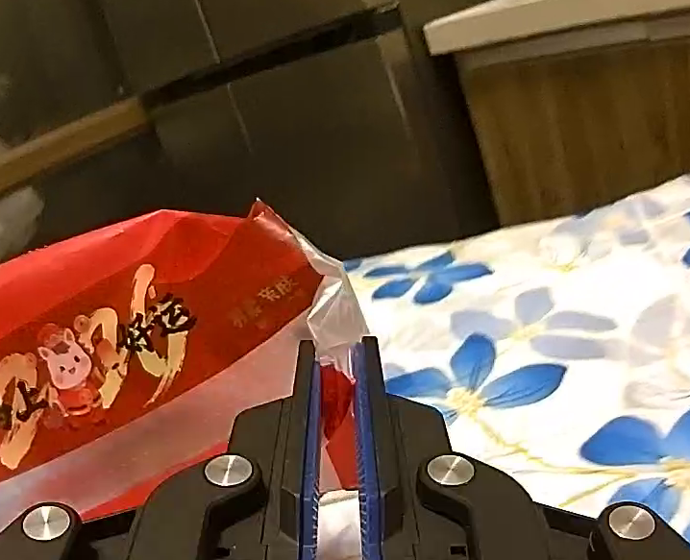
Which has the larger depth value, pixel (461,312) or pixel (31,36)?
pixel (31,36)
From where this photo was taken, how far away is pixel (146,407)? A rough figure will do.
14 centimetres
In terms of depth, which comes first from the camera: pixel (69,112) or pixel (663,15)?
pixel (663,15)
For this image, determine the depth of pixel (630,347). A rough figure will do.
30 centimetres
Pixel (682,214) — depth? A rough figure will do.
41 centimetres
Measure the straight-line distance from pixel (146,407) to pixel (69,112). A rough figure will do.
134 centimetres
